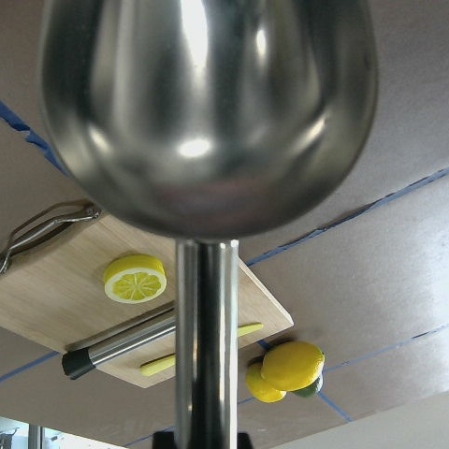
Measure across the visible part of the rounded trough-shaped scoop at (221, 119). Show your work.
Real span ≈ 7.5 cm
Edges: (45, 119), (370, 119)
Span in the image = 370 - 45 = 325 px
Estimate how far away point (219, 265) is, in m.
0.098
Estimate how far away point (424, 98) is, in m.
0.341
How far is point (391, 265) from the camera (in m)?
0.524
